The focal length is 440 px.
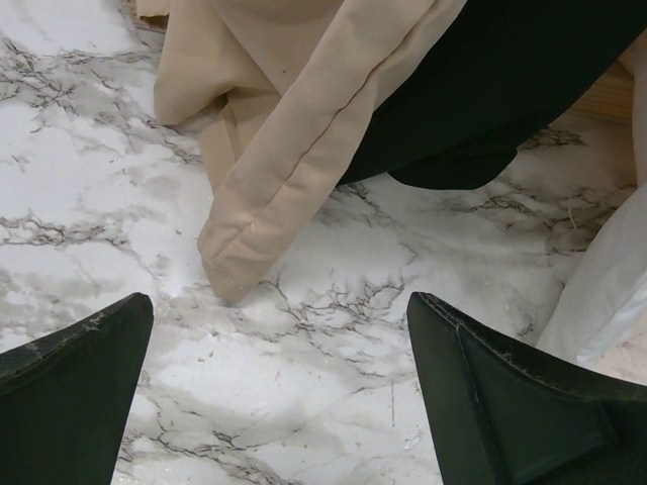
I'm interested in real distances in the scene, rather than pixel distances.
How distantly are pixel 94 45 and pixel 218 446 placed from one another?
0.339m

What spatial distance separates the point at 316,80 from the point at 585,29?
13.9 centimetres

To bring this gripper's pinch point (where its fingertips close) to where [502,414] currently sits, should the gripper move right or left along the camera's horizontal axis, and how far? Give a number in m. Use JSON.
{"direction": "right", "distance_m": 0.048}

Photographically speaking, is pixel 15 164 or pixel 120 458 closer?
pixel 120 458

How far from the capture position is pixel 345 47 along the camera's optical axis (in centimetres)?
15.5

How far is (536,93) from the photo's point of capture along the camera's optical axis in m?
0.249

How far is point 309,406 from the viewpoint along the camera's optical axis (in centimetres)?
30.2

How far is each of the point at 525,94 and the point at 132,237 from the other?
277mm

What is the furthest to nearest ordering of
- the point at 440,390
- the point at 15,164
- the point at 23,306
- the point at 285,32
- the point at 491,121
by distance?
1. the point at 15,164
2. the point at 23,306
3. the point at 491,121
4. the point at 285,32
5. the point at 440,390

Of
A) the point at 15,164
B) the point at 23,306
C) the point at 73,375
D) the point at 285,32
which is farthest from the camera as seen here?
the point at 15,164

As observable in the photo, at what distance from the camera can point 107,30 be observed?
1.217 feet

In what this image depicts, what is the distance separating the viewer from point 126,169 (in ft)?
1.102

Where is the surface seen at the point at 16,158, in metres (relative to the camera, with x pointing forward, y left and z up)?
(0.327, 0.239, 0.066)

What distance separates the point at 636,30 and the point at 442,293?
0.196 metres

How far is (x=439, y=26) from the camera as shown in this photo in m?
0.160

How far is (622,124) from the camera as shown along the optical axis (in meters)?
0.408

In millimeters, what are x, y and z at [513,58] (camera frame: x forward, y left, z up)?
(224, -95, 93)

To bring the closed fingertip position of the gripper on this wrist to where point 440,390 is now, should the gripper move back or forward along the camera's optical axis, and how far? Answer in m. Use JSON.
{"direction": "back", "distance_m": 0.030}

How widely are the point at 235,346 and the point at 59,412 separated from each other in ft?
0.733

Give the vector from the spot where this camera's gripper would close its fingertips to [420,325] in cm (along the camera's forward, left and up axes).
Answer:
(-1.1, -4.4, -0.5)

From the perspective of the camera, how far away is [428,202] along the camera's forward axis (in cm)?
35.9

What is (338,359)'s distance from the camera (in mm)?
314

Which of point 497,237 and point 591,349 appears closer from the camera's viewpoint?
point 591,349

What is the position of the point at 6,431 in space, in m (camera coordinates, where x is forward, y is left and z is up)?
(0.071, 0.054, -0.032)

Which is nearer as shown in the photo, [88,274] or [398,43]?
[398,43]

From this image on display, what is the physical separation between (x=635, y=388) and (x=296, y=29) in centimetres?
23.4

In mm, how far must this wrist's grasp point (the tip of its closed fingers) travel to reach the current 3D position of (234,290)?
155
